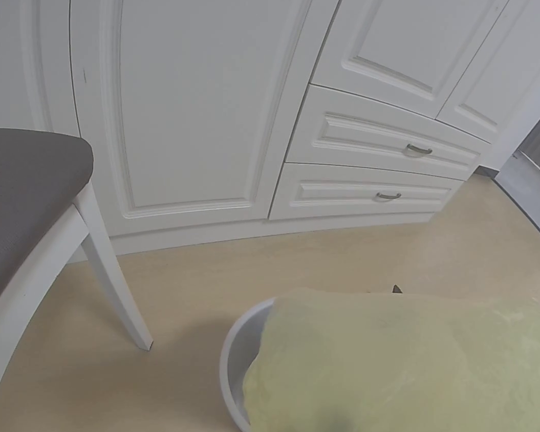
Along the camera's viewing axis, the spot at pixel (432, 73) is 21.1 inches out.
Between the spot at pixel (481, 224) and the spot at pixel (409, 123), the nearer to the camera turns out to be the spot at pixel (409, 123).
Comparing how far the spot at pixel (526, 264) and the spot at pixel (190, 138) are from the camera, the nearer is the spot at pixel (190, 138).
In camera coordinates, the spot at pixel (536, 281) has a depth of 39.1 inches.
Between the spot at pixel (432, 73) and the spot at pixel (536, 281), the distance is 54.2 inches.
